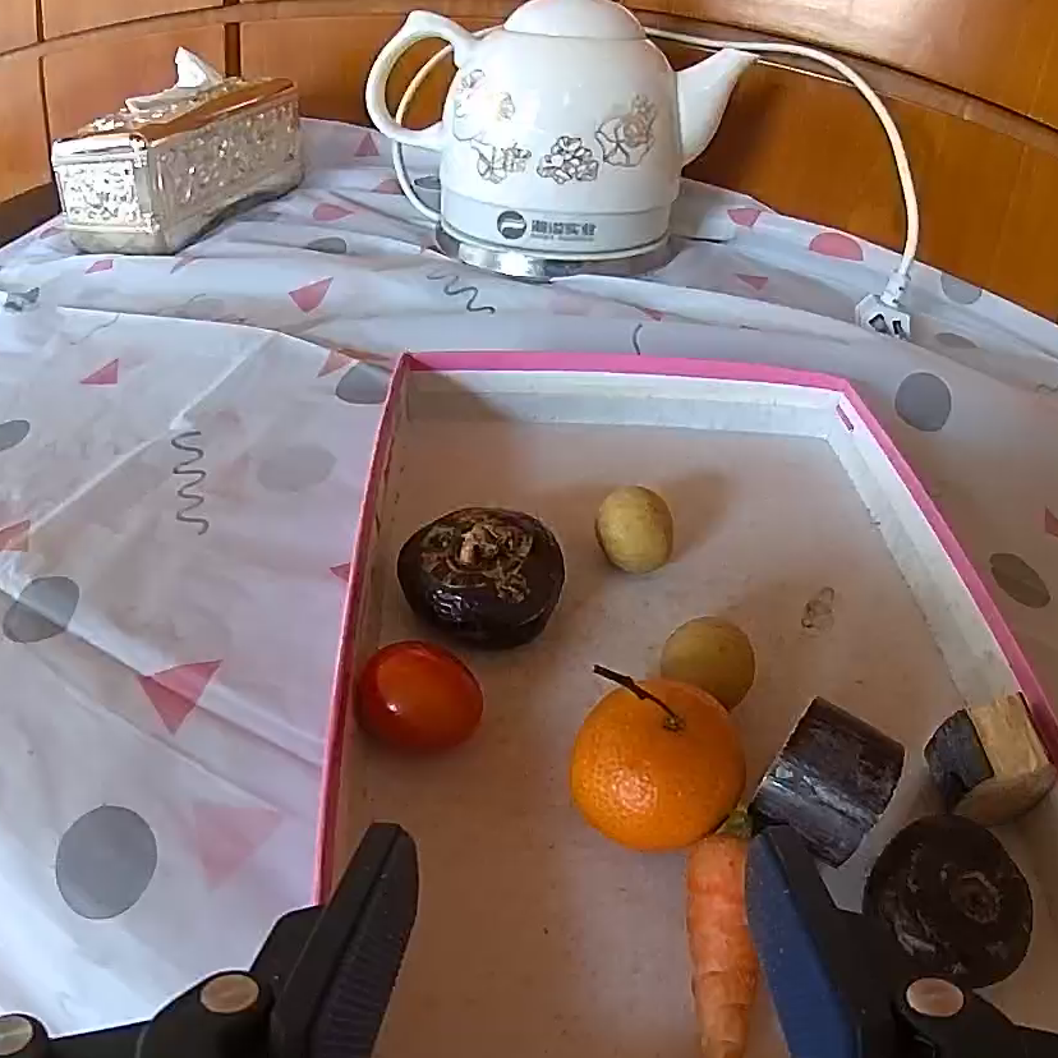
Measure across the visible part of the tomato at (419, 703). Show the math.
Actual size ~ 2.8 cm
Edges: (419, 640), (419, 754)
Size in the image = 754 - 640 = 114 px
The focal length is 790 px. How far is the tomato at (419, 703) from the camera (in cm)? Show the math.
Depth = focal length * actual size / size in the image = 790 * 2.8 / 114 = 19.4 cm
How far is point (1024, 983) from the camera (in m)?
0.17
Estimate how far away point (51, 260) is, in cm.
43.9
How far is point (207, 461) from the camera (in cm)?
27.9
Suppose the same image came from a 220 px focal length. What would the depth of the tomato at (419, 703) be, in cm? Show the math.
Depth = focal length * actual size / size in the image = 220 * 2.8 / 114 = 5.4 cm
